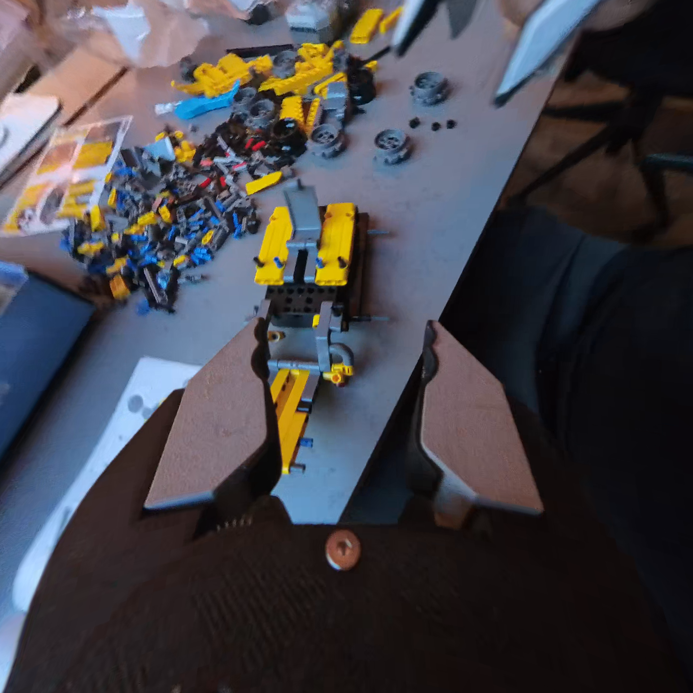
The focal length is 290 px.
Operator: how far behind point (165, 341), depth-wise, is point (370, 91) in centimetres? Just the number.
Robot: 6.1
Operator: Please estimate how far point (457, 476) lies from point (78, 196). (Unit: centimetres) Just the number.
Robot: 50.0
Operator: distance from camera to point (220, 157) in centimetres? Just the number.
Robot: 33.0
Operator: Can you tell how far point (450, 354) is from the camera in centimetres? Just the number.
Robot: 10.4
Operator: Can you estimate how far point (413, 284) is from point (370, 91) in centimetres? Just the number.
Robot: 24.2
